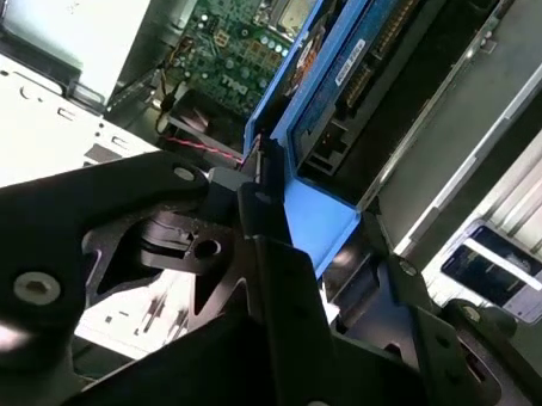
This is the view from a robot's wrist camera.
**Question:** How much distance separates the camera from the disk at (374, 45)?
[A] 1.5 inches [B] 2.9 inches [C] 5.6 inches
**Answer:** [C] 5.6 inches

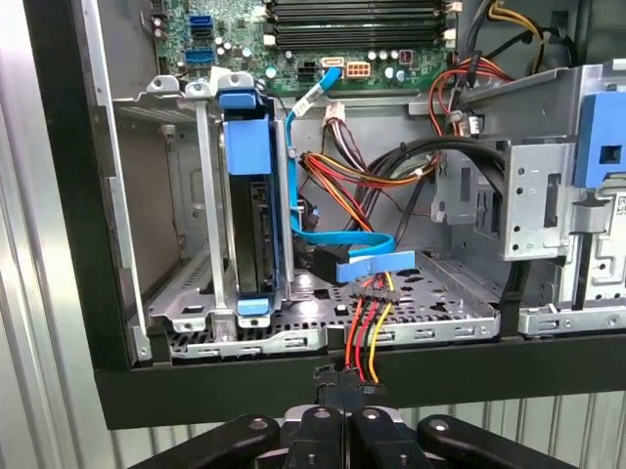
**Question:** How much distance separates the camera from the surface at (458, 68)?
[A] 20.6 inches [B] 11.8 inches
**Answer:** [B] 11.8 inches

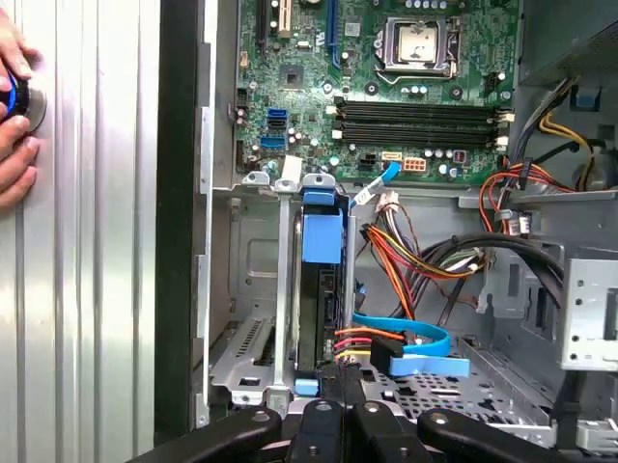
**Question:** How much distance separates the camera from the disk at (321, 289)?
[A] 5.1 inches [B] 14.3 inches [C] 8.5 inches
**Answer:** [C] 8.5 inches

